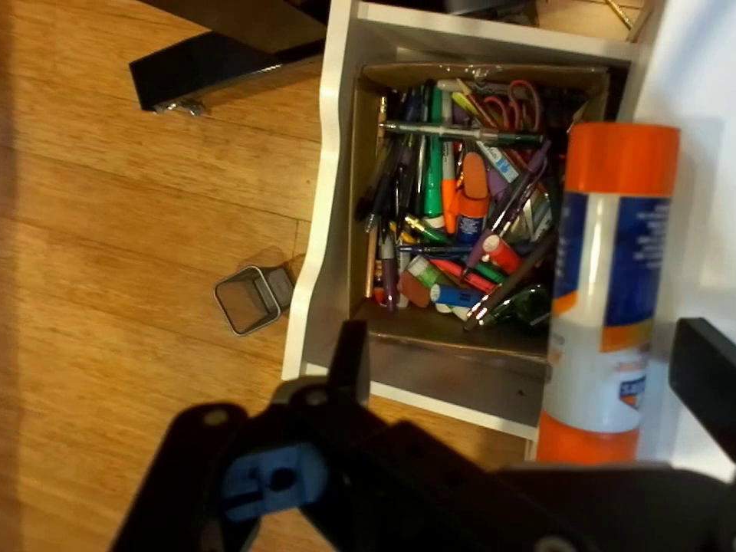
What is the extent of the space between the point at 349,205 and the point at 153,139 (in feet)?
2.388

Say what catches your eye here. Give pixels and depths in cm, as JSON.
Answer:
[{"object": "glue stick", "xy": [609, 296], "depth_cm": 16.9}]

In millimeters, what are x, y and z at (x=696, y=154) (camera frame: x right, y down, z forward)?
(98, -36, 160)

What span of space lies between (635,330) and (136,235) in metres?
1.120

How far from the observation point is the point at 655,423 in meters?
0.178

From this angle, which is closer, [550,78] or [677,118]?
[677,118]

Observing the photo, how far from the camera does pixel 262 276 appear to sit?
97.7 cm

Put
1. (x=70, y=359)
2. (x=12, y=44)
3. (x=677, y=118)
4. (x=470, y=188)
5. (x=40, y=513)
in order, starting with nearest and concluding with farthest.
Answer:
(x=677, y=118) < (x=470, y=188) < (x=12, y=44) < (x=70, y=359) < (x=40, y=513)

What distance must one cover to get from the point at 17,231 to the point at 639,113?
1.346 meters

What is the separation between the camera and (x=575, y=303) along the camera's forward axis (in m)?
0.177

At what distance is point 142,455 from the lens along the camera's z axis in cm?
125.1

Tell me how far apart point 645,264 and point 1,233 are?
1383 mm

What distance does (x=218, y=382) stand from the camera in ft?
3.781

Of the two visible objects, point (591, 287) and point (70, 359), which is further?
point (70, 359)

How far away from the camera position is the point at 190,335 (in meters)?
1.153

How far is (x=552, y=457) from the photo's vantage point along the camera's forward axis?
191 millimetres

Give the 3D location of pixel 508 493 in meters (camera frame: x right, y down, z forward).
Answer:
(0.020, 0.031, 0.077)

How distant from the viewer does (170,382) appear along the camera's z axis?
1190 mm
